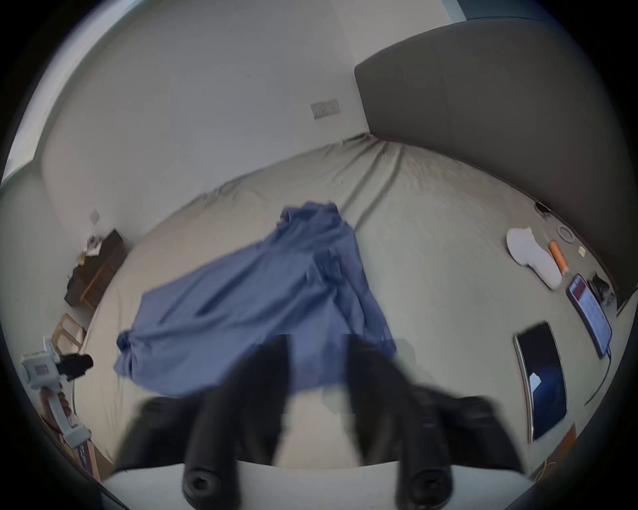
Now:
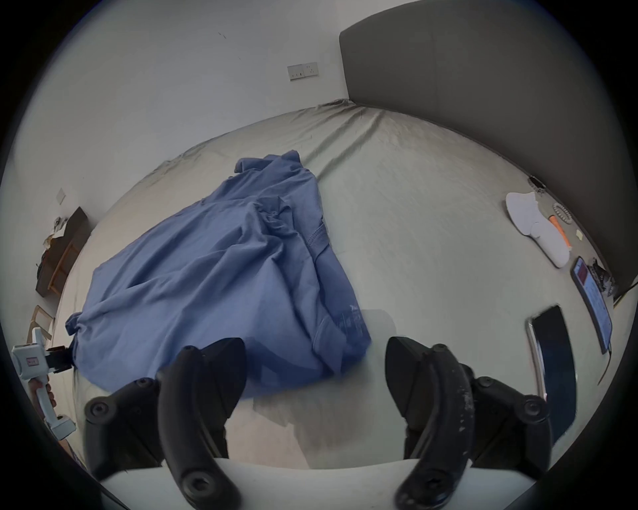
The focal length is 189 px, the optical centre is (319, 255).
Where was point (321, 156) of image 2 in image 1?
[355, 205]
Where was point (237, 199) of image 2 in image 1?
[289, 246]
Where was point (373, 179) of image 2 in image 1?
[398, 228]
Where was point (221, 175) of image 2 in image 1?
[267, 218]
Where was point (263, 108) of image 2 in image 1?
[292, 146]
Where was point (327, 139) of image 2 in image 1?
[357, 185]
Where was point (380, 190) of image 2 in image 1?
[405, 239]
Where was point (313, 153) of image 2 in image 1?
[347, 201]
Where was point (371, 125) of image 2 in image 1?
[394, 166]
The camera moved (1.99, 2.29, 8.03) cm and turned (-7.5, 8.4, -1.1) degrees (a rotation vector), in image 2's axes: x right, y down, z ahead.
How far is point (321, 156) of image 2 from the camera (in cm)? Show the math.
In image 1: (355, 205)
Lens distortion: too large to triangulate
Depth ~ 34.7 cm
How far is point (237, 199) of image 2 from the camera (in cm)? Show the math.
In image 1: (289, 246)
Lens distortion: too large to triangulate
Depth ~ 28.8 cm
